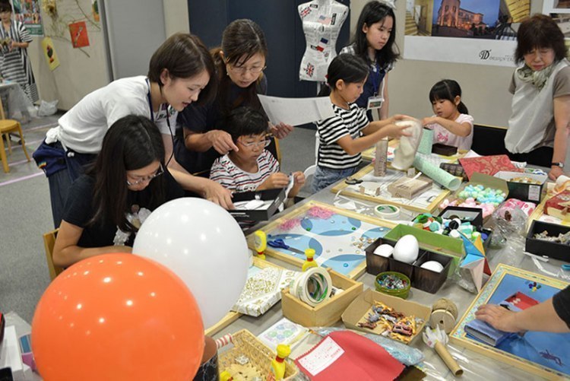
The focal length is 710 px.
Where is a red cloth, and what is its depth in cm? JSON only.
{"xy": [487, 165], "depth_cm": 277.0}
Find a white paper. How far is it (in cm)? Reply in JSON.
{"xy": [296, 109], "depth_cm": 254.0}
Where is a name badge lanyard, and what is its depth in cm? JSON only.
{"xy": [167, 119], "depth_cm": 237.8}
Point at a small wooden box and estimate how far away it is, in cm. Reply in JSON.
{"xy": [324, 308], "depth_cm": 181.1}
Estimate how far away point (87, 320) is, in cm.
133.8
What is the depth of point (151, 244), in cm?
156.5
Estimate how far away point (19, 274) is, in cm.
336.5
